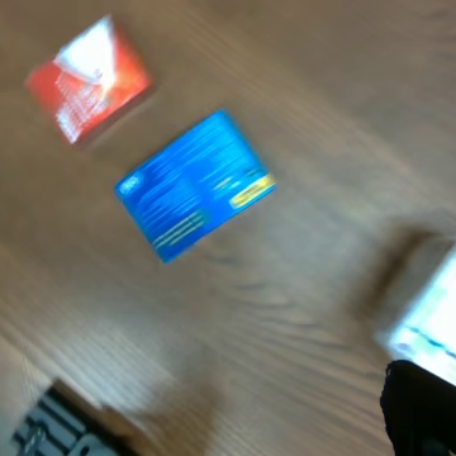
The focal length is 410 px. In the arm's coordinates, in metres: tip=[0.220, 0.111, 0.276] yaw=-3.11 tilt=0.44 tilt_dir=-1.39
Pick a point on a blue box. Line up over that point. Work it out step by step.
Blue box: at (204, 177)
Going straight down, the gripper lands at: (204, 259)
Offset right in the image ≈ 0.000 m
Offset up in the image ≈ 0.072 m
Image right, in the arm's axes = (cos(yaw), sin(yaw)) = (cos(-3.11), sin(-3.11)) = (-1.000, -0.032)
Image up, in the arm's axes = (-sin(yaw), cos(yaw)) = (0.032, -1.000)
Move = offset right × image right + offset up × image up = 0.000 × (-1.000, -0.032) + 0.072 × (0.032, -1.000) = (0.002, -0.072) m
Target = tip + move = (0.220, 0.111) + (0.002, -0.072) = (0.222, 0.039) m
Distance to move = √(0.002² + (-0.072)²) = 0.072 m
Lined up before the move (within 0.02 m)? 0.072 ≥ 0.02, so no
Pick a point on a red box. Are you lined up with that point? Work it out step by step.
Red box: at (84, 86)
Going straight down, the gripper lands at: (204, 259)
Offset right in the image ≈ -0.103 m
Offset up in the image ≈ 0.149 m
Image right, in the arm's axes = (cos(yaw), sin(yaw)) = (cos(-3.11), sin(-3.11)) = (-1.000, -0.032)
Image up, in the arm's axes = (-sin(yaw), cos(yaw)) = (0.032, -1.000)
Move = offset right × image right + offset up × image up = -0.103 × (-1.000, -0.032) + 0.149 × (0.032, -1.000) = (0.108, -0.146) m
Target = tip + move = (0.220, 0.111) + (0.108, -0.146) = (0.328, -0.035) m
Distance to move = √(0.108² + (-0.146)²) = 0.182 m
Lined up (within 0.02 m)? 0.182 ≥ 0.02, so no
